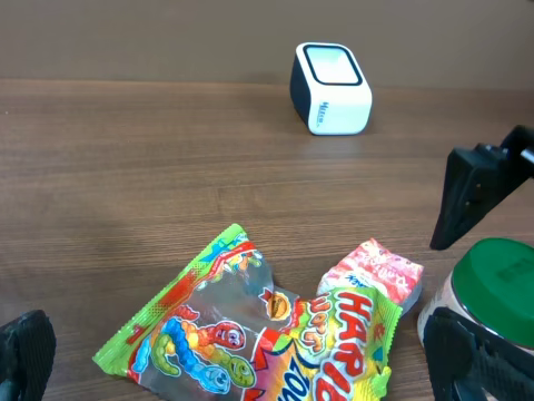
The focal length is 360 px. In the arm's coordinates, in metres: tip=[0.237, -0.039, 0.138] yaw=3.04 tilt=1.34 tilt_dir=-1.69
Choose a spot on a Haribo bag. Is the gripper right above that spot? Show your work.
Haribo bag: pixel (257, 334)
Going straight down, the gripper lands: below the picture
Gap right in the picture ≈ 0.019 m
Gap up in the picture ≈ 0.055 m
Picture right, in the arm's axes = (cos(yaw), sin(yaw)) = (cos(3.04), sin(3.04)) = (-0.995, 0.101)
Picture up, in the arm's axes = (-sin(yaw), cos(yaw)) = (-0.101, -0.995)
Move = gap right × picture right + gap up × picture up = 0.019 × (-0.995, 0.101) + 0.055 × (-0.101, -0.995) = (-0.024, -0.053) m
Target = tip + move = (0.237, -0.039) + (-0.024, -0.053) = (0.213, -0.092) m
Distance to move = √((-0.024)² + (-0.053)²) = 0.058 m
Lined up (within 0.02 m)? 0.058 ≥ 0.02, so no
